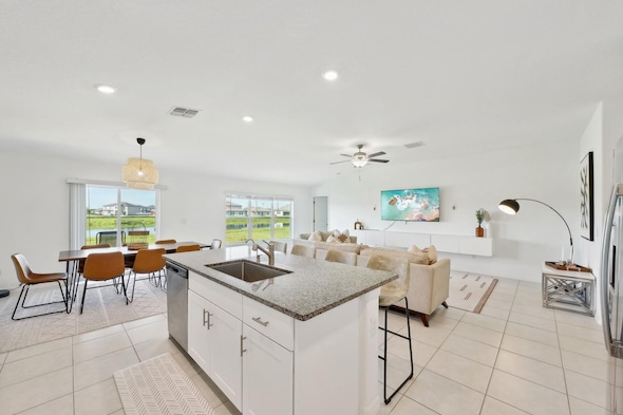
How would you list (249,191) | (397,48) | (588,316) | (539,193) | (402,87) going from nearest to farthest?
(397,48) < (402,87) < (588,316) < (539,193) < (249,191)

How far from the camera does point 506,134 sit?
4.22m

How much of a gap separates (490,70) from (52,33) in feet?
10.9

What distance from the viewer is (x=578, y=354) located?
247cm

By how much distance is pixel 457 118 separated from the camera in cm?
350

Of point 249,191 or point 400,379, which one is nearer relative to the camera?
point 400,379

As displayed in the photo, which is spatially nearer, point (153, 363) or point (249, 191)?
point (153, 363)

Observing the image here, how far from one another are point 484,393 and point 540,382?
1.71 feet

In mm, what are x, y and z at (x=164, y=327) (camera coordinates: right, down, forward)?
(-1707, 1392, 2959)

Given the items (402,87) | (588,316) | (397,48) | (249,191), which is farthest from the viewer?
(249,191)

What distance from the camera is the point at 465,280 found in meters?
5.04

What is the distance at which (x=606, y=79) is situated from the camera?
98.7 inches

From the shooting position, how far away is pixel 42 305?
353 centimetres

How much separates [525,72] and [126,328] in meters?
4.80

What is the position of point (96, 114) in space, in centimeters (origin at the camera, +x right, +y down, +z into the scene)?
(-250, -108, 296)

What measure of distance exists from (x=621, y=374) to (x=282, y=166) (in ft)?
19.4

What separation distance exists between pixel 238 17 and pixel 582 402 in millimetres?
3468

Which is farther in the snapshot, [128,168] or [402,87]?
[128,168]

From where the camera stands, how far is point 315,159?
585cm

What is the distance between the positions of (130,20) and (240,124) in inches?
76.0

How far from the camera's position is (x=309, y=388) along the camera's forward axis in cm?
133

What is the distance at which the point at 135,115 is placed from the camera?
120 inches

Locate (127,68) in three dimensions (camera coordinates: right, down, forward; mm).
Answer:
(-1506, -1136, 2085)
